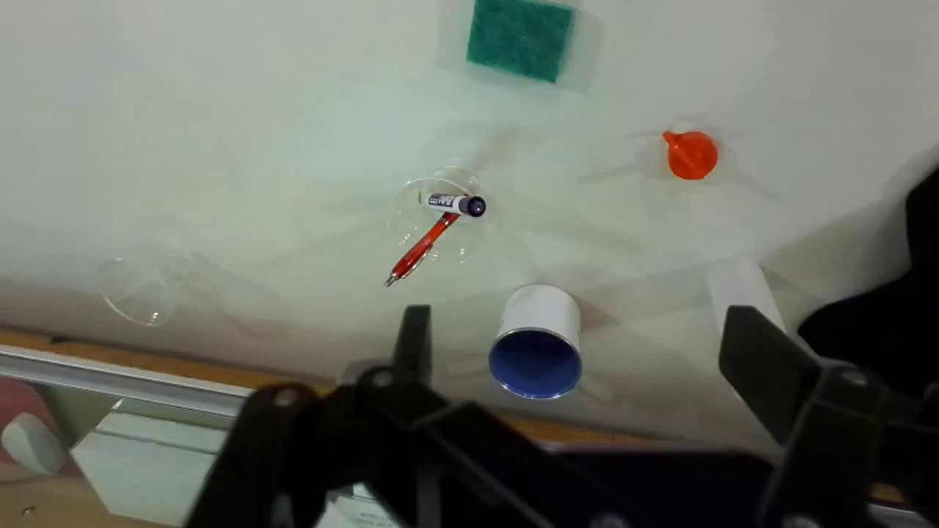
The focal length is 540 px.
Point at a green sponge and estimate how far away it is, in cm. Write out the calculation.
Pixel: (519, 31)
Edge pixels: (472, 27), (565, 45)
Size in the image = √((565 − 472)² + (45 − 27)²) = 95 px
Physical size ≈ 8.3 cm
Distance from the camera = focal length × physical size ÷ size in the image = 540 × 8.3 ÷ 95 = 47.2 cm
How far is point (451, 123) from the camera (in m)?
0.523
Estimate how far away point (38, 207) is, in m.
0.667
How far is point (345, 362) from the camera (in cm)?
72.0
